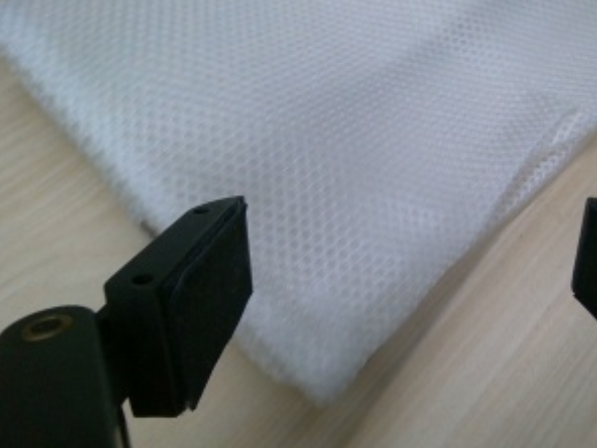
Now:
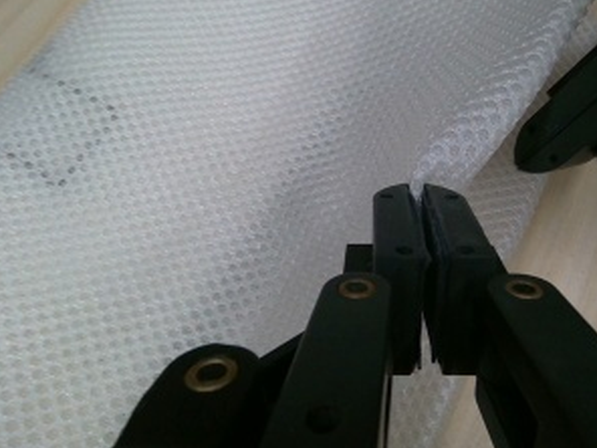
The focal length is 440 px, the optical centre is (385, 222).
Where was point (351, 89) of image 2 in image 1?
out of view
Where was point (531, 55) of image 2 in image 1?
out of view
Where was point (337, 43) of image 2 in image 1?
out of view
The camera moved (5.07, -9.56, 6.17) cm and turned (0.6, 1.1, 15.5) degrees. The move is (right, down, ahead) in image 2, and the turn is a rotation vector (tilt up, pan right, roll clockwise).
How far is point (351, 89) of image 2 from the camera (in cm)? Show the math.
In image 1: out of view, so can't triangulate
Depth ≈ 17.8 cm
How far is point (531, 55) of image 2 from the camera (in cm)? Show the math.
In image 1: out of view, so can't triangulate
Depth ≈ 12.3 cm
